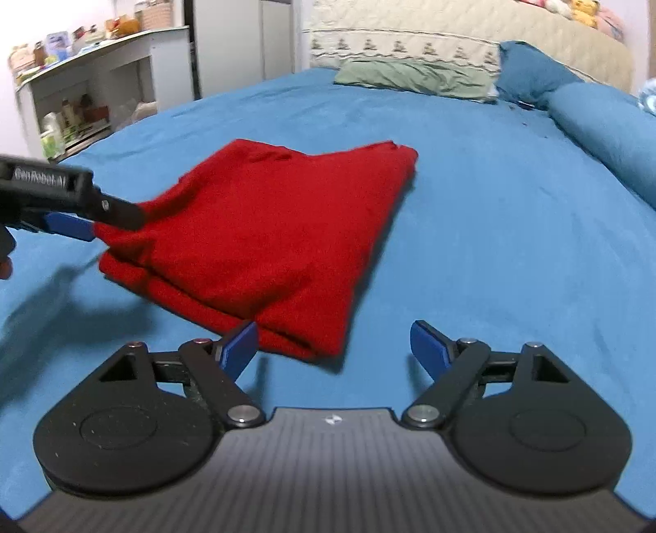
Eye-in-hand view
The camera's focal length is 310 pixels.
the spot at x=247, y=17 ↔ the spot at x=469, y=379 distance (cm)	177.7
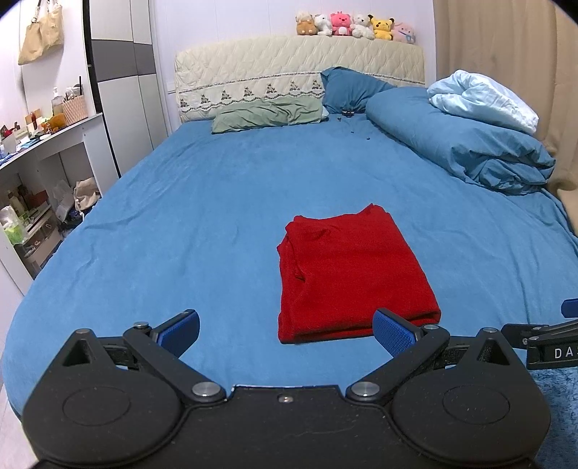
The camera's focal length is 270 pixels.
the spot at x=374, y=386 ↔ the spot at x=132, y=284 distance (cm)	52.7
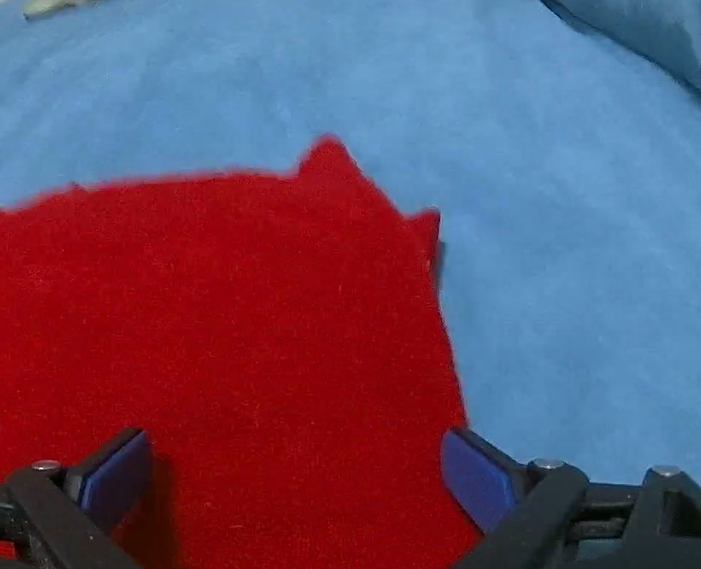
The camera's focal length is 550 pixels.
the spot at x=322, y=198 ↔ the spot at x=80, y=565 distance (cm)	19.0
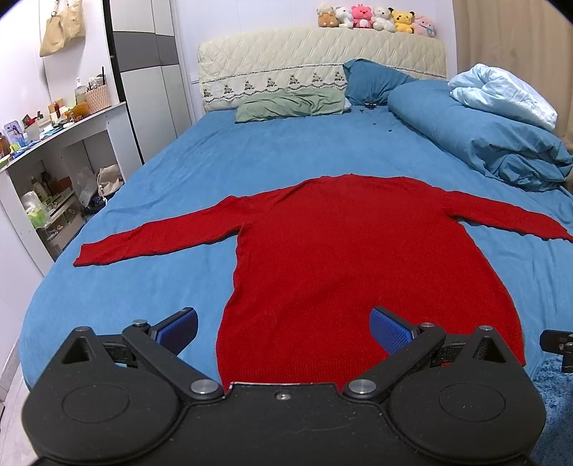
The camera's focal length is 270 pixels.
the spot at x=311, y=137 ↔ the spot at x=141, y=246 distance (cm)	80.8
